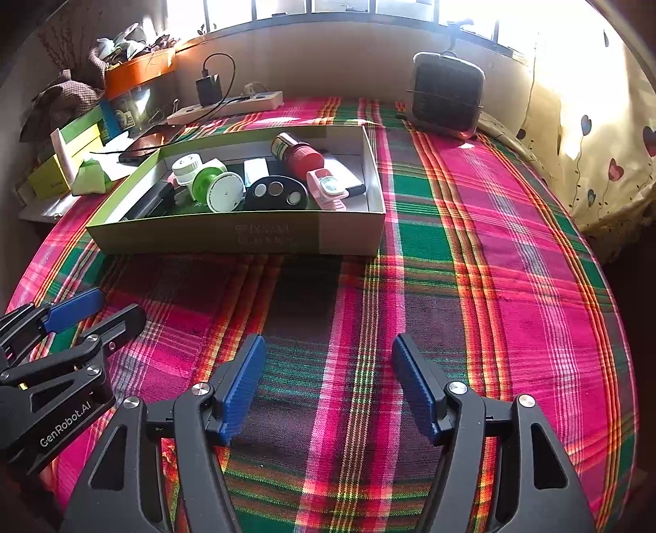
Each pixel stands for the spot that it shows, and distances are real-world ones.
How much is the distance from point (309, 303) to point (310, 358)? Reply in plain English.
As the crow flies, point (309, 303) to point (310, 358) is 3.3 cm.
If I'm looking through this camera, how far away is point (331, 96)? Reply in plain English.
Point (331, 96) appears at a camera distance of 47.8 cm.
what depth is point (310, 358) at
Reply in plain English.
The depth at point (310, 358) is 12.1 cm.
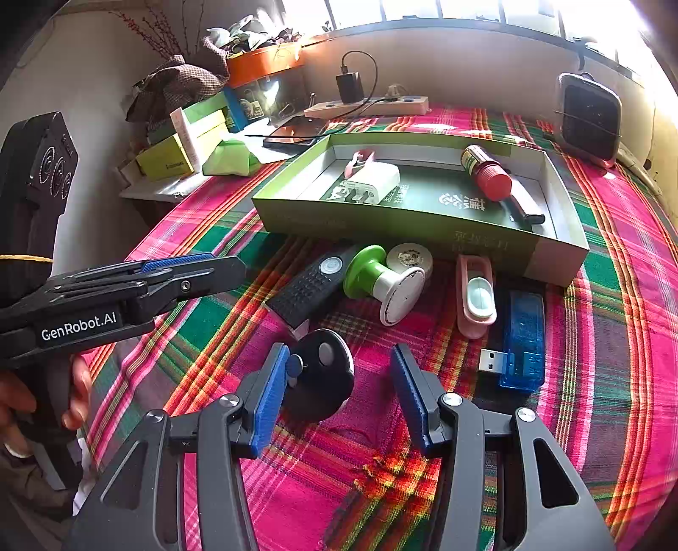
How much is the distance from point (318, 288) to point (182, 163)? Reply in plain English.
As the crow flies, point (318, 288) to point (182, 163) is 53.1 cm.
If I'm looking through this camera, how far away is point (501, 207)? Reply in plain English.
Point (501, 207) appears at a camera distance of 17.9 cm.
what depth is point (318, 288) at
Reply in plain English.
The depth at point (318, 288) is 13.9 cm.
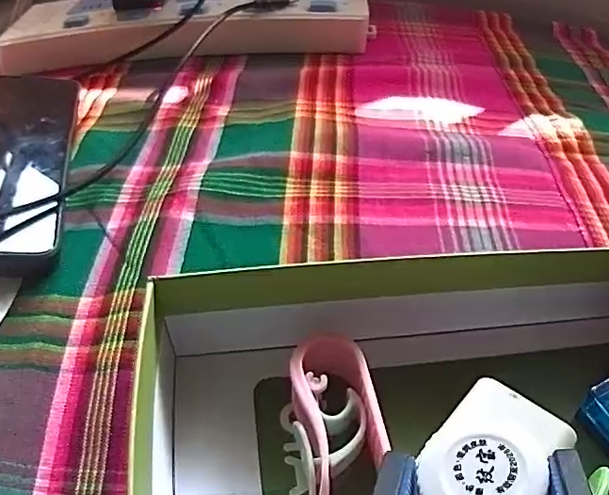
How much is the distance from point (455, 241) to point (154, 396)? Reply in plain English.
As the crow flies, point (455, 241) to point (154, 396) is 13.2 cm.
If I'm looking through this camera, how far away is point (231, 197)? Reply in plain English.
Point (231, 197) appears at a camera distance of 24.1 cm.
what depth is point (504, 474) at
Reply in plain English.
The depth at point (504, 474) is 10.4 cm.
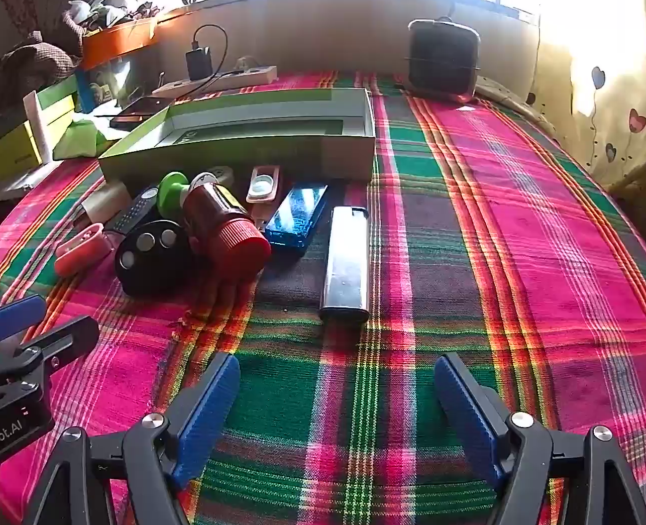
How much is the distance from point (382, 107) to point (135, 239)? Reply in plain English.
As the crow flies, point (382, 107) to point (135, 239) is 34.1 cm.
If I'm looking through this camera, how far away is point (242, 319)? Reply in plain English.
Point (242, 319) appears at a camera distance of 13.8 cm.
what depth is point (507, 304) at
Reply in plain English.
The depth at point (507, 304) is 13.8 cm.
